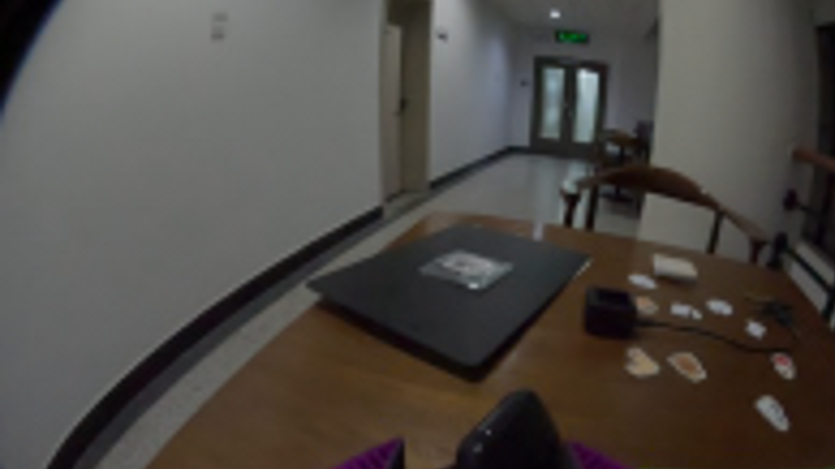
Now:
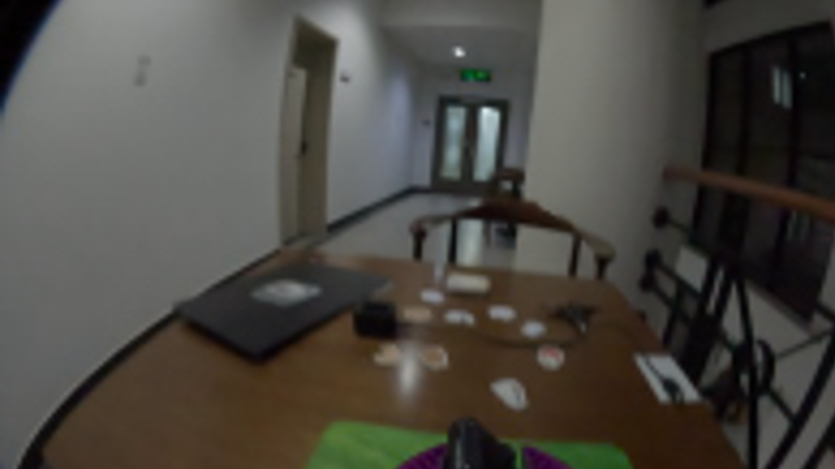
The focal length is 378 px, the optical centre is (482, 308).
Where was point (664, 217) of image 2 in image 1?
[793, 200]
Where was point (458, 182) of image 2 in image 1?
[558, 143]
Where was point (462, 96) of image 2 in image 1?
[559, 58]
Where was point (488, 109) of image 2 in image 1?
[586, 71]
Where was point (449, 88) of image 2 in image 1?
[545, 49]
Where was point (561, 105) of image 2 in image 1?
[693, 73]
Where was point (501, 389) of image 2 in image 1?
[764, 408]
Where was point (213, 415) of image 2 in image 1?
out of view
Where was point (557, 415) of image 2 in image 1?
[812, 436]
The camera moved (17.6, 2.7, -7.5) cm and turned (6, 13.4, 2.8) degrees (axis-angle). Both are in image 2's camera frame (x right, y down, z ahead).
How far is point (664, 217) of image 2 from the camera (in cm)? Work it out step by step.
Match in image 1: (793, 200)
Lens distortion: too large to triangulate
Estimated depth ≈ 142.5 cm
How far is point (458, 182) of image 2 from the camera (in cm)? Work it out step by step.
Match in image 1: (558, 143)
Lens distortion: too large to triangulate
Estimated depth ≈ 680.0 cm
